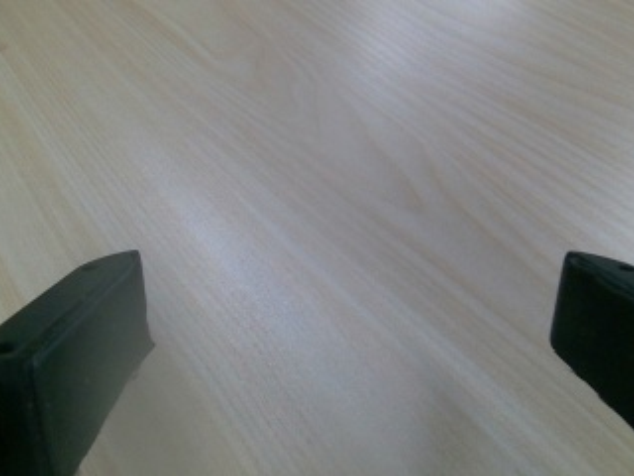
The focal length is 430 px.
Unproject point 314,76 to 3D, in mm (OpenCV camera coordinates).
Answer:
(-2, -79, 210)

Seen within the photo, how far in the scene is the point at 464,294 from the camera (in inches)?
5.96

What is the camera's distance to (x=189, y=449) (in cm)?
12.1

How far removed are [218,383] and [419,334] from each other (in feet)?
0.217

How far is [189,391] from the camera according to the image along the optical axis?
130 millimetres

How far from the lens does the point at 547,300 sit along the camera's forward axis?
5.98 inches

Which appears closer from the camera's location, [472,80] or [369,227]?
[369,227]

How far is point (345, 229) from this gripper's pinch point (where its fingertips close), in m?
0.052

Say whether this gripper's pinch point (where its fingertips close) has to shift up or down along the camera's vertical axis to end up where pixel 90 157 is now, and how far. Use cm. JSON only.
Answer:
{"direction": "up", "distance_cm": 4.0}

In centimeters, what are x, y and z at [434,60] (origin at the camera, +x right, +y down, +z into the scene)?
(6.0, -9.1, 22.1)

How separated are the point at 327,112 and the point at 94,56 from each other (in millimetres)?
121

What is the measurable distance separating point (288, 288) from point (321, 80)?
4.41 inches

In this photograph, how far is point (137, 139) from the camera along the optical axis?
0.183 metres

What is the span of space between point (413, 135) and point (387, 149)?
1.5 cm

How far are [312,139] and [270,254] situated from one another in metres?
0.060

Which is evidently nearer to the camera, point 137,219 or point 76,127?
point 137,219

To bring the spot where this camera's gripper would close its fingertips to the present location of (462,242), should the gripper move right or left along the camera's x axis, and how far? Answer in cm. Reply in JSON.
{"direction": "right", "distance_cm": 4.8}

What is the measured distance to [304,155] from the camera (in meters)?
0.182

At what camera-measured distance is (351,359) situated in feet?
0.451

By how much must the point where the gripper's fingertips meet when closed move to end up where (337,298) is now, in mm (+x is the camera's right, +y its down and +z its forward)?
(0, 14, 36)

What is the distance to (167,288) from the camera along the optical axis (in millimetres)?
147

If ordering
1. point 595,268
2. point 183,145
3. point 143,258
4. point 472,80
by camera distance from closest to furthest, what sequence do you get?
point 595,268 → point 143,258 → point 183,145 → point 472,80

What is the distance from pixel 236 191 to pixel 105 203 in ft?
0.165

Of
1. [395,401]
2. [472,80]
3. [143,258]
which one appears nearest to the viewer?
[395,401]

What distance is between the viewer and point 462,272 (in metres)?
0.156

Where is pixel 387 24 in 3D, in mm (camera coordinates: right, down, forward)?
(38, -117, 237)

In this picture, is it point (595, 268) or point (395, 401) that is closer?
point (595, 268)
